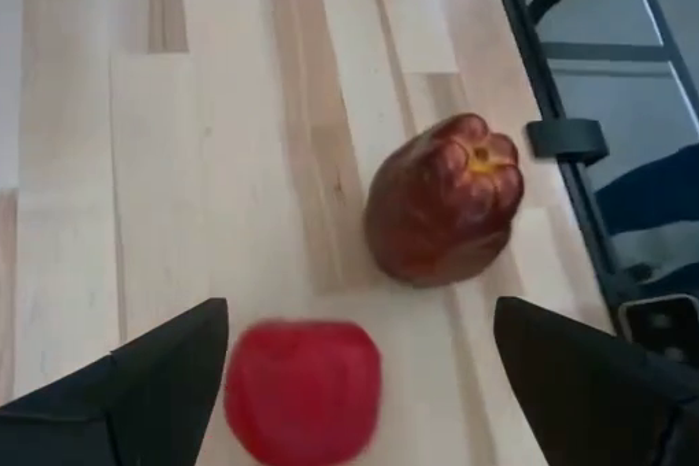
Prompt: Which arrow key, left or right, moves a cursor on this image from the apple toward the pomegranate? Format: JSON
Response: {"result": "right"}

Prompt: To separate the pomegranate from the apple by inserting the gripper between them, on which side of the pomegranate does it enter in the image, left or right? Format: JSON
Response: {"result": "left"}

